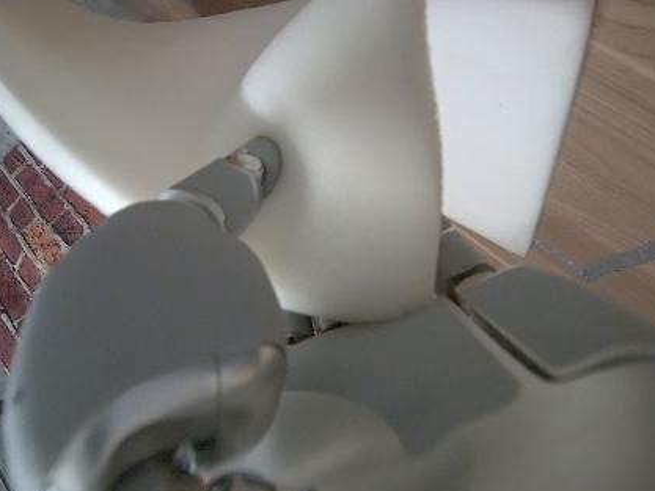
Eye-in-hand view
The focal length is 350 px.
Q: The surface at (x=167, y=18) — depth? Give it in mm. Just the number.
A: 785
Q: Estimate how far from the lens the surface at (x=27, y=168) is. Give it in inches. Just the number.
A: 34.5
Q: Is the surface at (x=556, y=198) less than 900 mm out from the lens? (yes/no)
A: Yes
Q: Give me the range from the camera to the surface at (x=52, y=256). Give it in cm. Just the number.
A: 80.9
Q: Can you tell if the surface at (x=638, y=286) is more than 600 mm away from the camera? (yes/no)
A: No
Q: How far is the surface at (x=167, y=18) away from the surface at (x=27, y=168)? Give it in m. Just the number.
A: 0.546
